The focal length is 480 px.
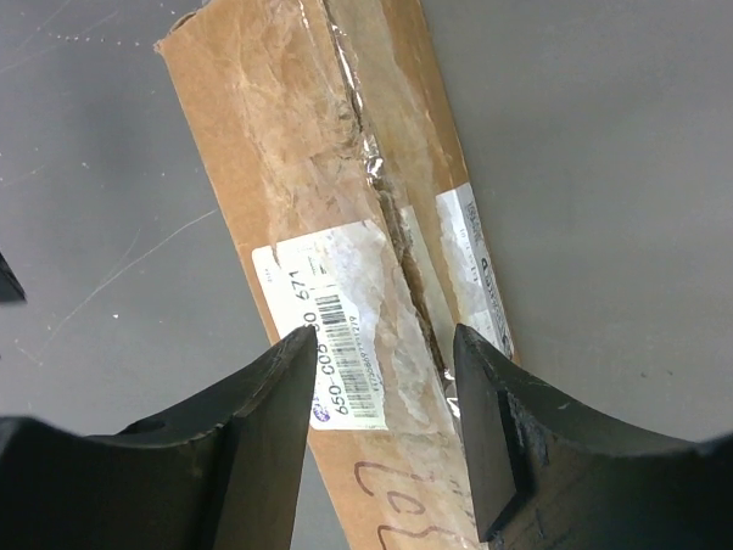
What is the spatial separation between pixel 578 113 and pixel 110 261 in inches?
12.63

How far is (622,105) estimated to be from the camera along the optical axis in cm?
16.6

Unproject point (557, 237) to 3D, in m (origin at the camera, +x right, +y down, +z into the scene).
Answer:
(0.078, -0.015, 0.191)

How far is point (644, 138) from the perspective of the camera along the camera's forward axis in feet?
0.546

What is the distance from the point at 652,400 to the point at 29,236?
1.475 ft

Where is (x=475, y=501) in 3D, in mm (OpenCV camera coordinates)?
(26, 54, 112)

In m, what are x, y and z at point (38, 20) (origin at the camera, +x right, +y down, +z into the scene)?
(-0.208, -0.162, 0.306)

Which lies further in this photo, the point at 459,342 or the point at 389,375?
the point at 389,375

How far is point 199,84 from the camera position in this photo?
16.3 centimetres

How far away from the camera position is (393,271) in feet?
0.476

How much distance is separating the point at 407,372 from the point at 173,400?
0.889ft

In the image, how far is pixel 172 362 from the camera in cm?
34.9

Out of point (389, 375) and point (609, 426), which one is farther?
point (389, 375)

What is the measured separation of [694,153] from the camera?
0.160 metres

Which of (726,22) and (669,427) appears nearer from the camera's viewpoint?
(726,22)

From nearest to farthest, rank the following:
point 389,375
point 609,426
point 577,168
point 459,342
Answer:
point 609,426, point 459,342, point 389,375, point 577,168

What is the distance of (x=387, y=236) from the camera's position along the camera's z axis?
0.468 feet

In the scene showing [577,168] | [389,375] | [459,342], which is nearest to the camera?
[459,342]

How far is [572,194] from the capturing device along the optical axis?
0.183 metres

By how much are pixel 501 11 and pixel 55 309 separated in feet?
1.356

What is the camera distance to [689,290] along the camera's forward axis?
173mm

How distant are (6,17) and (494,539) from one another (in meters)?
0.414

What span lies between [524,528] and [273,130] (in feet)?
0.424
